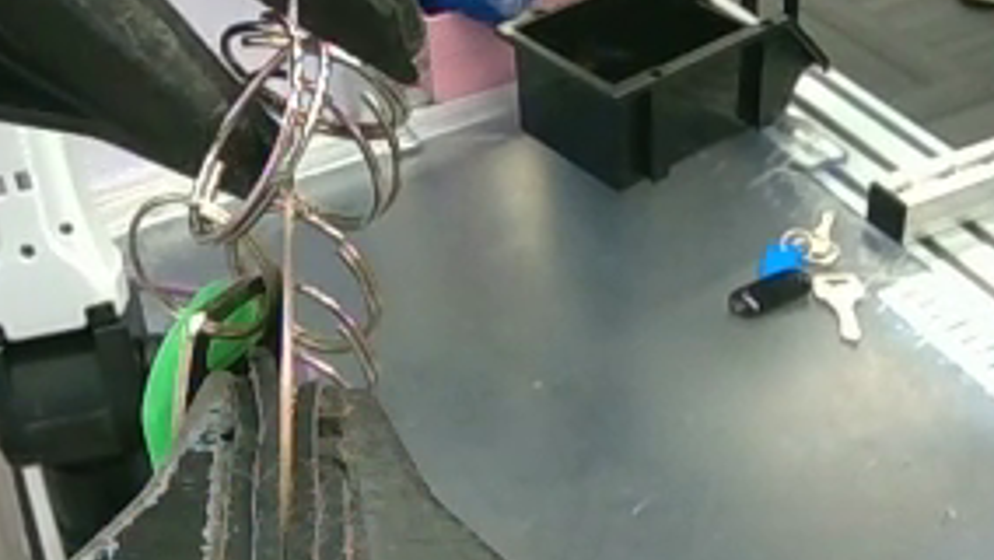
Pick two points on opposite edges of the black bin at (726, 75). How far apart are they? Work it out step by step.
Actual size ≈ 17.3 cm
Opposite edges: (523, 127), (778, 21)
Apparent size = √((778 − 523)² + (127 − 21)²) = 276 px
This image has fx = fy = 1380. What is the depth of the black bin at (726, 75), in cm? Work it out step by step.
Depth = focal length × actual size ÷ apparent size = 1380 × 17.3 ÷ 276 = 86.5 cm
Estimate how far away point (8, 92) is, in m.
0.177
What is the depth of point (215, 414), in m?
0.128
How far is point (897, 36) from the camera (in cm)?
252.5
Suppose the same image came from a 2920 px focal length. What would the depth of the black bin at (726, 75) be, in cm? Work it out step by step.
Depth = focal length × actual size ÷ apparent size = 2920 × 17.3 ÷ 276 = 183.0 cm
